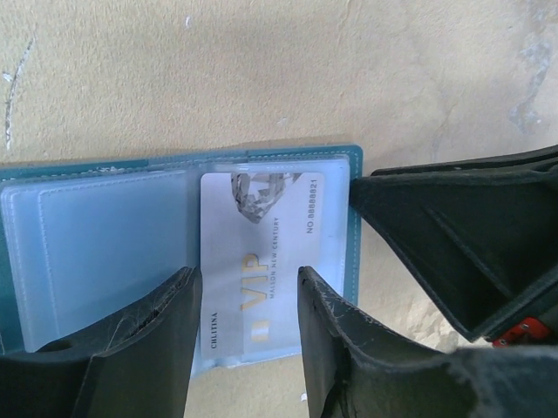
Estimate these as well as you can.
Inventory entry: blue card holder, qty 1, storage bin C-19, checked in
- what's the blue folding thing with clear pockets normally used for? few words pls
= Holding cards
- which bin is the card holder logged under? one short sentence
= The card holder is logged under bin C-19.
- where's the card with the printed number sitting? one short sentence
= The card is in the right-hand clear pocket of the blue holder.
- depth of the spot at pixel (202, 32)
In cm, please.
= 14.3
- How much farther away does the spot at pixel (431, 82) sit than the silver VIP credit card at (268, 226) (cm)?
= 4.1
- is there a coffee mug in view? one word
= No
- Please estimate how far the silver VIP credit card at (268, 226) lies from the spot at pixel (202, 32). In cm, please.
= 8.2
